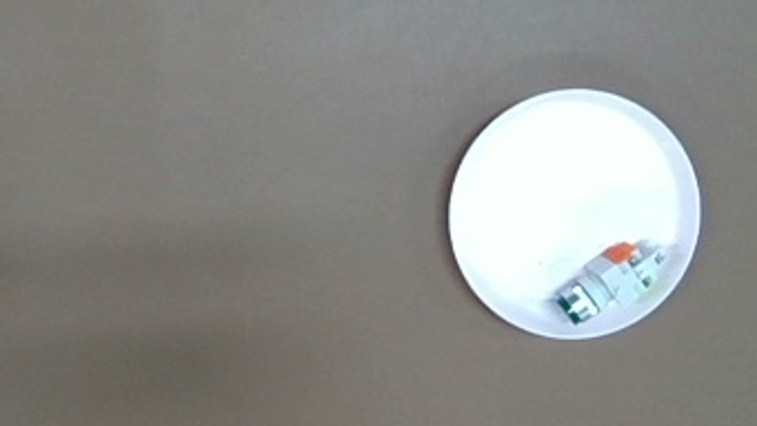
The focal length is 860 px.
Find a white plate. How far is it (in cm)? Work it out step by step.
Position in the image: (573, 174)
Opposite edges: (485, 303), (662, 126)
Size in the image = sqrt((662 - 485)^2 + (303 - 126)^2) = 250 px
True size: about 18.4 cm
Depth = focal length * true size / size in the image = 860 * 18.4 / 250 = 63.3 cm
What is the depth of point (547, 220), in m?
0.64
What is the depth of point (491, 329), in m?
0.65
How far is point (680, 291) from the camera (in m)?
0.65
